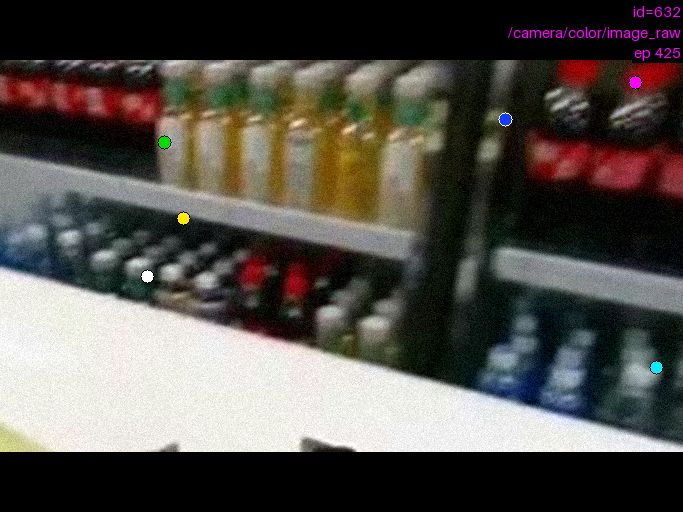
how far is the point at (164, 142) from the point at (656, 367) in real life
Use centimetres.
roughly 77.2 centimeters
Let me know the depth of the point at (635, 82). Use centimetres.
The depth is 87.0 centimeters.
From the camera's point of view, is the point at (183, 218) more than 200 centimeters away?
no
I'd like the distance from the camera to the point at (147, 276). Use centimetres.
Roughly 116.2 centimeters.
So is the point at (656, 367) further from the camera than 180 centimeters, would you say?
no
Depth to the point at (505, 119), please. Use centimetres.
About 83.5 centimeters.
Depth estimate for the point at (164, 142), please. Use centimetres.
Close to 107.6 centimeters.
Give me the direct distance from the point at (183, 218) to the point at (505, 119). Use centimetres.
About 73.7 centimeters apart.
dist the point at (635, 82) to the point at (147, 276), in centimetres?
Roughly 75.9 centimeters in a straight line.
